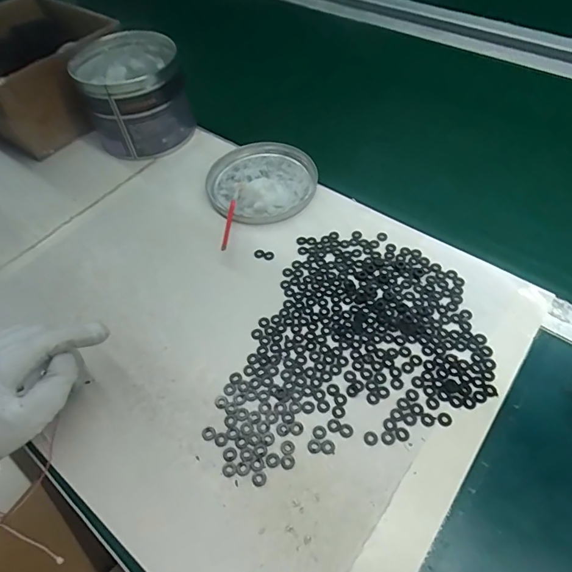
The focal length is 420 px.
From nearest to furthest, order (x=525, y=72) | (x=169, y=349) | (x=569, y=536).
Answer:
(x=569, y=536) < (x=169, y=349) < (x=525, y=72)

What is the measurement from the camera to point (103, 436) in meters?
0.333

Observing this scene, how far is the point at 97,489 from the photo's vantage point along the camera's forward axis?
309mm

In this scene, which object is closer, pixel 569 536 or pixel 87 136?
pixel 569 536

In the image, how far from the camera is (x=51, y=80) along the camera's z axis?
463 mm

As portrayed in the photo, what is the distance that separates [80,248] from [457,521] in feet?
1.424

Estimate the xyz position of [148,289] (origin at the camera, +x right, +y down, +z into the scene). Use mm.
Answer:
(-138, 4, 419)

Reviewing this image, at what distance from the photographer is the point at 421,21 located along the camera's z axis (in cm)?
68.1

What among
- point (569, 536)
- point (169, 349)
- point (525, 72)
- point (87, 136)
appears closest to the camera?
point (569, 536)

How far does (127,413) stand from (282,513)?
0.148 m

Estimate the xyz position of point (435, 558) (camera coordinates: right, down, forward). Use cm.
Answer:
(9.9, 18.0, 27.5)

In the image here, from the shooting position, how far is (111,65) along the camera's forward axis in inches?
21.07

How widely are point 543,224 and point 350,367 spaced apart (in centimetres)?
65.3

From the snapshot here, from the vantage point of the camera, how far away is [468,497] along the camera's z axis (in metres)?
0.296

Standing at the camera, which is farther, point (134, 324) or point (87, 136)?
point (87, 136)

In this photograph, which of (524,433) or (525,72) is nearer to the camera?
(524,433)

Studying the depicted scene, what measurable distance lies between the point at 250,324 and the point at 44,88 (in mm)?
349

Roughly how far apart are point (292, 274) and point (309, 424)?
15.0 cm

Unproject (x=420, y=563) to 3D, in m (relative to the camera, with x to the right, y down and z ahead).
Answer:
(0.088, 0.182, 0.273)

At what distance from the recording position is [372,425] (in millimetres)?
326

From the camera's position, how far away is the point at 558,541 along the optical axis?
0.279 m

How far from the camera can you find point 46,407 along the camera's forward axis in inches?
11.68

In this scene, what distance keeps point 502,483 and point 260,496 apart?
0.175m
